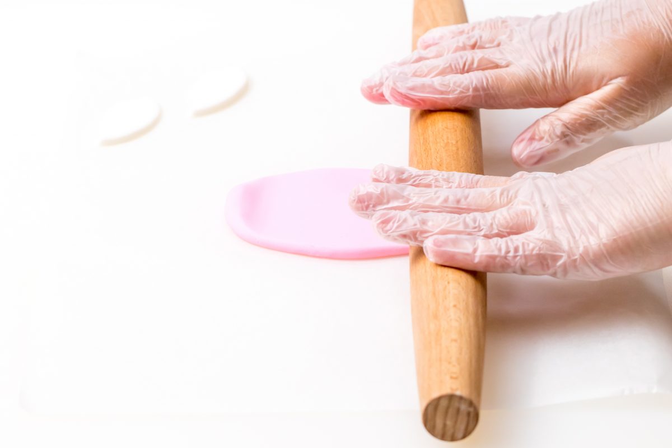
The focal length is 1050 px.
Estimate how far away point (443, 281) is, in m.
0.491
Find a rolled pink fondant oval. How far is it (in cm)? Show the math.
Position in the image: (306, 215)
Edges: (227, 200), (407, 247)
Size in pixels = sqrt((407 - 227)^2 + (247 - 200)^2) = 186 px
Physical size: about 10.1 cm
Depth = focal length * physical size / size in pixels = 1050 * 10.1 / 186 = 57.0 cm
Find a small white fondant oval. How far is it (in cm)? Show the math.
Position in the image: (128, 120)
Edges: (99, 135), (158, 105)
Size in pixels = sqrt((158 - 99)^2 + (135 - 105)^2) = 66 px
Physical size: about 4.0 cm
Depth = focal length * physical size / size in pixels = 1050 * 4.0 / 66 = 63.6 cm
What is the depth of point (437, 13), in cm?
64.5
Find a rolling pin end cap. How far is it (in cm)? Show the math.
Position in the image: (450, 417)
Edges: (422, 420), (477, 414)
Size in pixels = sqrt((477 - 422)^2 + (420 - 414)^2) = 55 px
Physical size: about 2.4 cm
Depth = focal length * physical size / size in pixels = 1050 * 2.4 / 55 = 45.8 cm
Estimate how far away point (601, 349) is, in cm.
50.9
